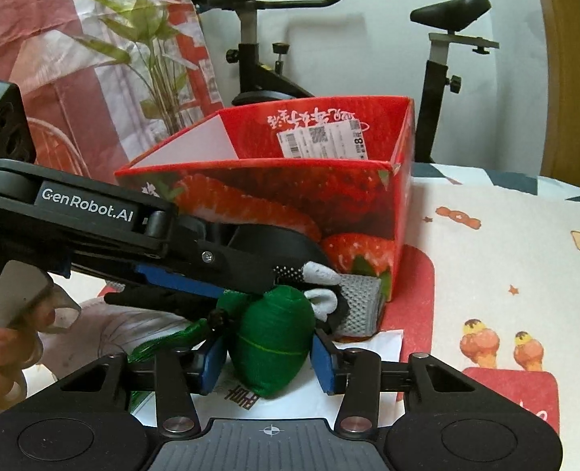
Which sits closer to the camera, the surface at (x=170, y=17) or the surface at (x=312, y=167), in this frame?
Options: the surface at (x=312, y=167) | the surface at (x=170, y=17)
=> the surface at (x=312, y=167)
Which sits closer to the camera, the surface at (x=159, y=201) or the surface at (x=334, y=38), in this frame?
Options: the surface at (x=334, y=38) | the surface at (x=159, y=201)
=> the surface at (x=159, y=201)
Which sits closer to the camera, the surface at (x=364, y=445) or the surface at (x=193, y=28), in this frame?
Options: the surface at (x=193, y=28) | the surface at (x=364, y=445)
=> the surface at (x=364, y=445)
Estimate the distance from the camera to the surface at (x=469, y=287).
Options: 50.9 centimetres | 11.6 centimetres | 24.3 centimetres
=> 24.3 centimetres
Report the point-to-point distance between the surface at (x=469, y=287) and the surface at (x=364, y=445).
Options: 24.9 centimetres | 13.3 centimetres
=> 24.9 centimetres
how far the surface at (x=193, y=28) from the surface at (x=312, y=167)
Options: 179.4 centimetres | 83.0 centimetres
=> 83.0 centimetres
